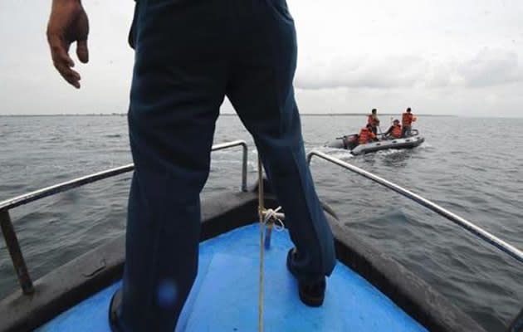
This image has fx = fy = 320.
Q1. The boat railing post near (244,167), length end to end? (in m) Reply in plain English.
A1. Somewhere around 0.37 m.

